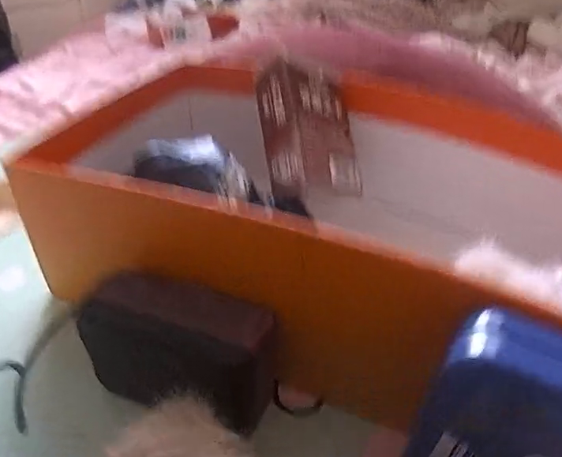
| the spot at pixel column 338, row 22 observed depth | 99.0cm |
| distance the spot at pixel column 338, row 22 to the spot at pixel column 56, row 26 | 85.9cm |
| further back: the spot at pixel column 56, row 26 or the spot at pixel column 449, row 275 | The spot at pixel column 56, row 26 |
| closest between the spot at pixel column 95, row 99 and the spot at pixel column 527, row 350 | The spot at pixel column 527, row 350 |
